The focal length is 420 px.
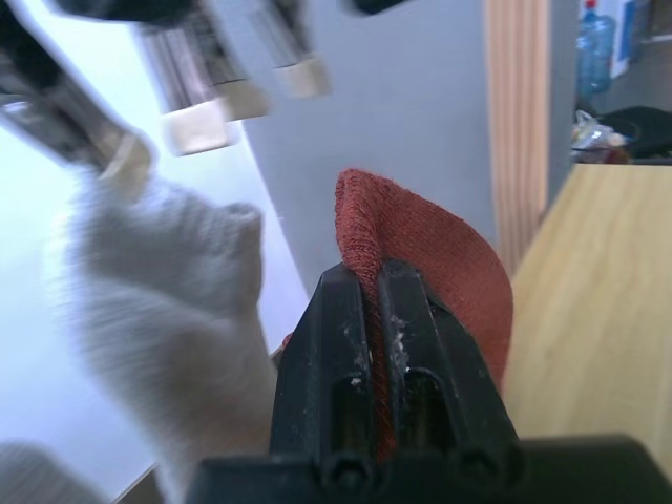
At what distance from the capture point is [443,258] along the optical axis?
119mm

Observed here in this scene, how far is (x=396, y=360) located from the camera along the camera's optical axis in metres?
0.065

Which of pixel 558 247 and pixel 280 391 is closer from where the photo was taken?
pixel 280 391

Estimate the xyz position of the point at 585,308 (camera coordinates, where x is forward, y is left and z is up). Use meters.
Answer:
(0.266, -0.158, -0.037)

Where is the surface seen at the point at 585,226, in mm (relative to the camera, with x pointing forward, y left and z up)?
(333, -197, 20)

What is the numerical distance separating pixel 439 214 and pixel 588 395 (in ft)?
0.553

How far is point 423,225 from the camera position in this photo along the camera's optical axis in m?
0.118

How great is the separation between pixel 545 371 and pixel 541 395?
0.017 metres

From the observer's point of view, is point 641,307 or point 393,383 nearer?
point 393,383

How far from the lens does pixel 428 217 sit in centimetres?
11.9

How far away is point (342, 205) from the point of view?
0.111 meters

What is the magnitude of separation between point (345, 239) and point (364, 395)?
0.045 metres

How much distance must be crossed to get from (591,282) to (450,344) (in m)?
0.264

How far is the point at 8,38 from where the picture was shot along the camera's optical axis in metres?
0.096

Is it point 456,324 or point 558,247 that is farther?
point 558,247

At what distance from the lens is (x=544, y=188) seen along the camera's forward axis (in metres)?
0.356

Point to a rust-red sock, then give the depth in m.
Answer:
[419, 242], 0.115 m

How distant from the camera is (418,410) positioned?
0.062 meters
